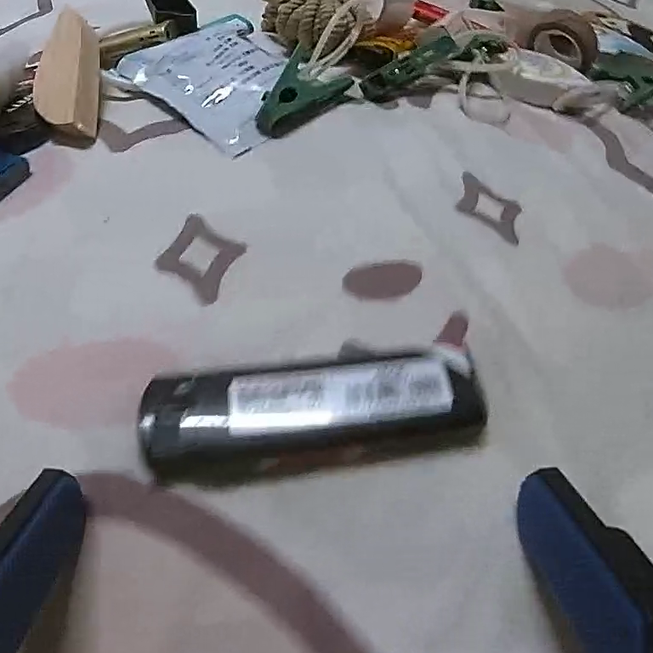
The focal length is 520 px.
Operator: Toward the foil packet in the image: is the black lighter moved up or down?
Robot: up
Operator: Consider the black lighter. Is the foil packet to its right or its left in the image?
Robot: left
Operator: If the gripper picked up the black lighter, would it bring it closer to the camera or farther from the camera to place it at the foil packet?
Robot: farther
